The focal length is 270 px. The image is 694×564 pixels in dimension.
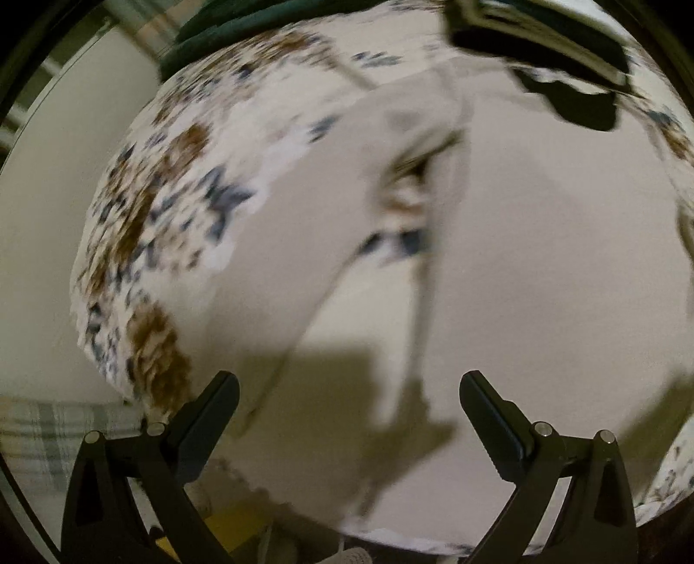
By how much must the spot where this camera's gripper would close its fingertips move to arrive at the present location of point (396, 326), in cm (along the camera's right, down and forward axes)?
(3.1, -1.4, 3.5)

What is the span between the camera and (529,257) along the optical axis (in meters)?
0.143

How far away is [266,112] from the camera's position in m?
0.262

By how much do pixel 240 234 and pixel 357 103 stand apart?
18.0cm

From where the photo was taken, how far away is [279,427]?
188mm

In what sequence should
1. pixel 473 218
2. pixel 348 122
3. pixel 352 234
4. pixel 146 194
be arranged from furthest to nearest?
1. pixel 146 194
2. pixel 348 122
3. pixel 352 234
4. pixel 473 218

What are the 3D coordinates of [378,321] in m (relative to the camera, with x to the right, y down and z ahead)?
(0.020, 0.017, 0.170)

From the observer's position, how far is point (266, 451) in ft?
0.629

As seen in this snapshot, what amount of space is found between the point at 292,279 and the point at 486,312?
0.137 m

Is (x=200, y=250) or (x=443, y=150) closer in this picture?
(x=443, y=150)

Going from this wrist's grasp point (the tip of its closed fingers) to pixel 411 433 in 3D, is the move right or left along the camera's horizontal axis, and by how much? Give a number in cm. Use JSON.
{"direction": "right", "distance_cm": 4.3}

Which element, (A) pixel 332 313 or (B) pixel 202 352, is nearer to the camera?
(A) pixel 332 313

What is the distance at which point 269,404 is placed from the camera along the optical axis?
0.192 metres

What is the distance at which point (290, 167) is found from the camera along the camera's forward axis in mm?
219

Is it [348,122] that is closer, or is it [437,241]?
[437,241]

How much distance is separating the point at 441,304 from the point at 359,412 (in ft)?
0.296

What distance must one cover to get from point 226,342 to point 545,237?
264mm

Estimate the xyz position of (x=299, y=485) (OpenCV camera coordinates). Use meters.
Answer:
(-0.041, 0.162, 0.178)

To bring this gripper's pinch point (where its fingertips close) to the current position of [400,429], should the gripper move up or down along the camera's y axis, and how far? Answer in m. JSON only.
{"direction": "down", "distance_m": 0.054}

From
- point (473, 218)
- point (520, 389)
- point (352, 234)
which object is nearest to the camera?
point (520, 389)

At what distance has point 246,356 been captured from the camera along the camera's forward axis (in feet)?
0.660

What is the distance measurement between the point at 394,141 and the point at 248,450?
304mm

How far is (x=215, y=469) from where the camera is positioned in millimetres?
218

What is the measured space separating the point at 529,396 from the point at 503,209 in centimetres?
12.7

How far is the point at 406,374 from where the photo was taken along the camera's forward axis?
15.9 cm

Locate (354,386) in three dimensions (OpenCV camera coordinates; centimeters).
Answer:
(0.5, 6.3, 17.1)

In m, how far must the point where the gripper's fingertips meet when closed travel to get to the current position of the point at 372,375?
0.045
